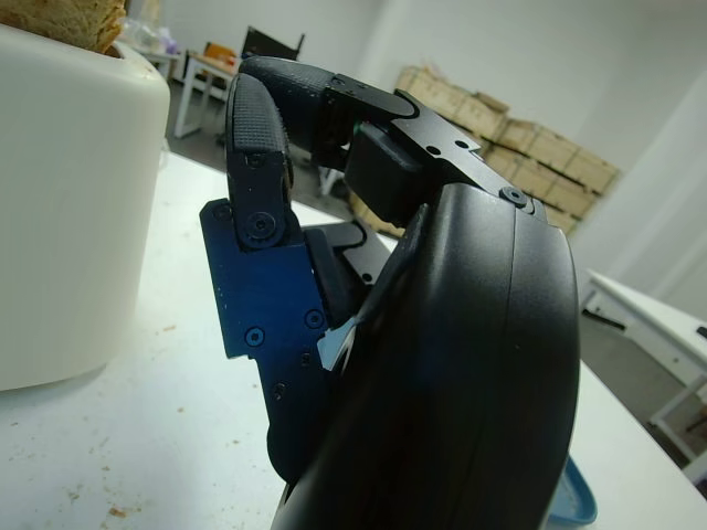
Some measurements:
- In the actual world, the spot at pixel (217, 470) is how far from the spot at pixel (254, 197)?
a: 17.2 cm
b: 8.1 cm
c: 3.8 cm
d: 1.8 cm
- a
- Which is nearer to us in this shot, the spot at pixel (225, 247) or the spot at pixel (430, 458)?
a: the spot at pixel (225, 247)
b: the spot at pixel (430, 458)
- b
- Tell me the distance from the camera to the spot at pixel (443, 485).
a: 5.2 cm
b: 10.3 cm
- a
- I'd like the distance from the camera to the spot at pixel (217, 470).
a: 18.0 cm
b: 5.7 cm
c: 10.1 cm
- a
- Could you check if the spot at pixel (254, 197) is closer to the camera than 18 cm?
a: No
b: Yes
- b
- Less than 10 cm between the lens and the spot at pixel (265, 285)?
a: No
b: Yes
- b
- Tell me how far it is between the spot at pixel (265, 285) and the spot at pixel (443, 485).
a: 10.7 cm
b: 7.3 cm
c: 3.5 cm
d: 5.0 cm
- d
